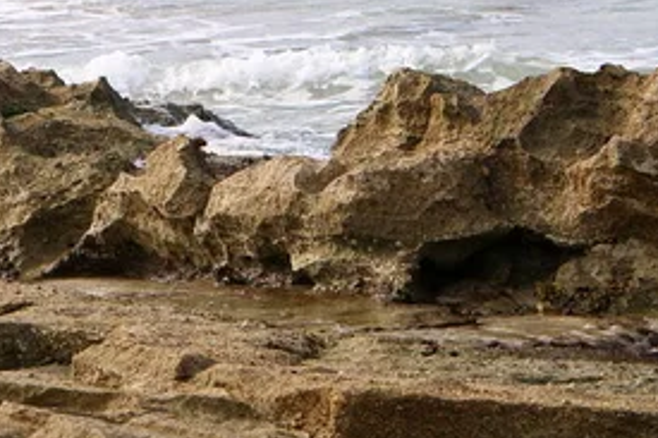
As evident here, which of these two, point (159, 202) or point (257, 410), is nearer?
point (257, 410)

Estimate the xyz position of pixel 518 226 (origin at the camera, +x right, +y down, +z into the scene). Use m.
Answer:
(0.66, 0.03, 15.36)

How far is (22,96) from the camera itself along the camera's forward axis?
1931cm

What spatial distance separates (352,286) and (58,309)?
283cm

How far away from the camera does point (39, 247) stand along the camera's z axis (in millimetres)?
16735

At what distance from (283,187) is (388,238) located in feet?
1.98

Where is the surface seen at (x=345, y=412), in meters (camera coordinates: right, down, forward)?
(0.04, 0.45, 10.14)

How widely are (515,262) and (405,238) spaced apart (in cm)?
45

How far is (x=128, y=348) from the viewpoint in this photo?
36.7 ft

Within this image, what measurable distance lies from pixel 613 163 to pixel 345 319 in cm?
114

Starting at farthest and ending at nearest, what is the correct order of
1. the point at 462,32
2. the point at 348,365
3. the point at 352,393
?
the point at 462,32 > the point at 348,365 > the point at 352,393

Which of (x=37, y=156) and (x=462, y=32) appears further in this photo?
(x=462, y=32)

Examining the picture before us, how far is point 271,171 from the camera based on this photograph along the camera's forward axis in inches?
630

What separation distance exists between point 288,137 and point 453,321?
7440 mm

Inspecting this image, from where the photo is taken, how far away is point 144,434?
9.12 meters

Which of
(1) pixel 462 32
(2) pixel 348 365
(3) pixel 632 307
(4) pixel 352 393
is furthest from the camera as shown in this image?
(1) pixel 462 32

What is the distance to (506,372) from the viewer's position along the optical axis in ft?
39.7

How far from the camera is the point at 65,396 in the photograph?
10280mm

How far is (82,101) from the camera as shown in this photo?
735 inches

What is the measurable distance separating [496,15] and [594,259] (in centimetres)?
1370

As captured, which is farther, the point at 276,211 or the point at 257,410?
the point at 276,211

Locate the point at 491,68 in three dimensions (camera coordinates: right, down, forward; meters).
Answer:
(0.95, -0.88, 25.60)

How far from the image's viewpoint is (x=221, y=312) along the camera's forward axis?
1507cm
